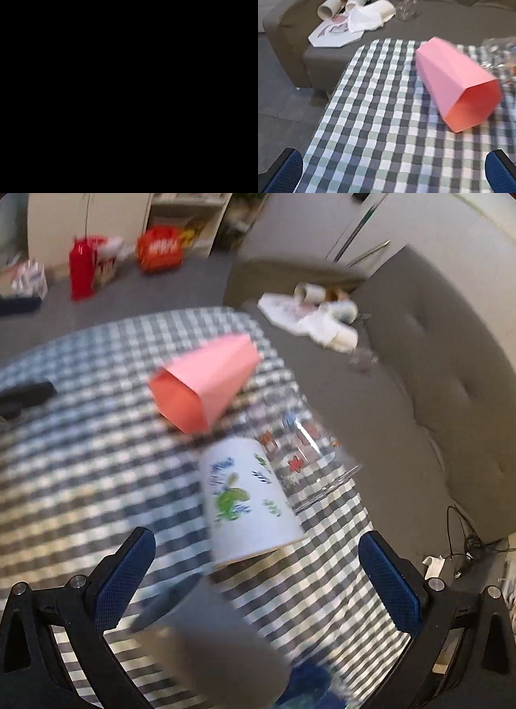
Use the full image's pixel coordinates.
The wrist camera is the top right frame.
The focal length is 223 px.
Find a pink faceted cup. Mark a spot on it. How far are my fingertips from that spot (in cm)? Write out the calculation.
Where the fingertips would meet: at (393, 145), depth: about 13.1 cm
Pink faceted cup: at (456, 86), depth: about 18.9 cm
Ahead = object depth - fingertip depth = 18.9 - 13.1 = 5.8 cm
Right of the fingertips: about 5.5 cm
Down from the fingertips: about -3.5 cm
Distance = sqrt(ahead^2 + right^2 + down^2) = sqrt(5.8^2 + 5.5^2 + (-3.5)^2) = 8.7 cm
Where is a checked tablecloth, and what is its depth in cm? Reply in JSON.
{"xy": [387, 187], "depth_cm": 18.0}
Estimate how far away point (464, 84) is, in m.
0.18
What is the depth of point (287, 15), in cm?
66.5
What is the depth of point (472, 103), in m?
0.20
